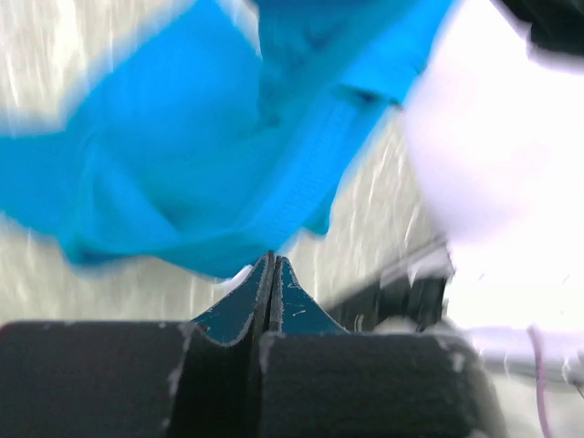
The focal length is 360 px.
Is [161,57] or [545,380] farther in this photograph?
[545,380]

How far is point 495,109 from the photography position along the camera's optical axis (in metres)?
0.707

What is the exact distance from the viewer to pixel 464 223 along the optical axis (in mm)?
809

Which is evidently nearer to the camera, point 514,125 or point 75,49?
point 75,49

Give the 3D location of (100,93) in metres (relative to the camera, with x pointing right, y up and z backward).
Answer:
(-0.221, 0.149, -0.412)

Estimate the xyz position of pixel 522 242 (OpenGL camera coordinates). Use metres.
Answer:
(0.480, -0.043, -0.734)

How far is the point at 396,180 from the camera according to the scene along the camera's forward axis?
0.760 m

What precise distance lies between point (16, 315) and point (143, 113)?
253 mm

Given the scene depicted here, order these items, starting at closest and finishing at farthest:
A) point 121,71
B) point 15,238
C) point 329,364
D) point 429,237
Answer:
point 329,364
point 15,238
point 121,71
point 429,237

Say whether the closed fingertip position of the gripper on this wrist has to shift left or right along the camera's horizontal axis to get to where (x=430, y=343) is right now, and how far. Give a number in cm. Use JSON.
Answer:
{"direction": "right", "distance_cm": 1.9}

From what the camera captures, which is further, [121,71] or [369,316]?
[369,316]

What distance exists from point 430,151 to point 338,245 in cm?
37.4

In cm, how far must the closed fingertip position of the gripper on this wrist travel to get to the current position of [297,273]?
41.0

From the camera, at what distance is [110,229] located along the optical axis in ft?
1.119

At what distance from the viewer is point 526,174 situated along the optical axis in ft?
2.292

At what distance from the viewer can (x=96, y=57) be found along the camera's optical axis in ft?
1.373

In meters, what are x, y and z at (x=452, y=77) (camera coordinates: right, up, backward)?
(0.342, 0.306, -0.750)

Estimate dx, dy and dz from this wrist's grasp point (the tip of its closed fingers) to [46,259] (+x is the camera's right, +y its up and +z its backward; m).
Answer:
(-0.241, -0.021, -0.208)

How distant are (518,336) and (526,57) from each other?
1.883 ft

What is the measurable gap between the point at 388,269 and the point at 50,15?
25.10 inches

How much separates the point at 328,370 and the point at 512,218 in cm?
84.1

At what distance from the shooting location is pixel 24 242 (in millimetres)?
348

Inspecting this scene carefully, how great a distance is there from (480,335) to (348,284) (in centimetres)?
43.6

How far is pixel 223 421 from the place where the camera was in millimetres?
57

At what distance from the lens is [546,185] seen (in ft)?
2.226

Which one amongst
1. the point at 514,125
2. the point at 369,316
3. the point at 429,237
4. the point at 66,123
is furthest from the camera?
the point at 429,237

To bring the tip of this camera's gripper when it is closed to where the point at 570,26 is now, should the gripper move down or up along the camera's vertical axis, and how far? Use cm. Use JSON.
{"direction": "up", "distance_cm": 12.5}
